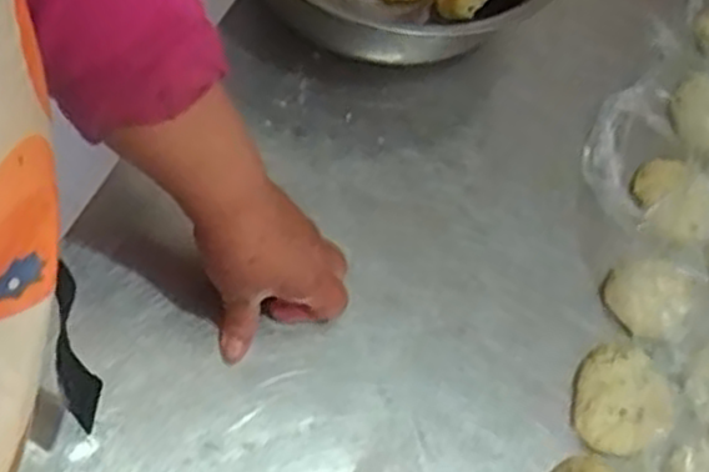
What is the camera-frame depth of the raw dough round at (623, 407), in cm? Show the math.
Opposite edges: (621, 343), (621, 458)
True span across the view ≈ 7.6 cm
Span in pixels = 458 - 343 = 115 px
Focal length ≈ 870 px
Depth = focal length × true span / span in pixels = 870 × 7.6 / 115 = 57.5 cm
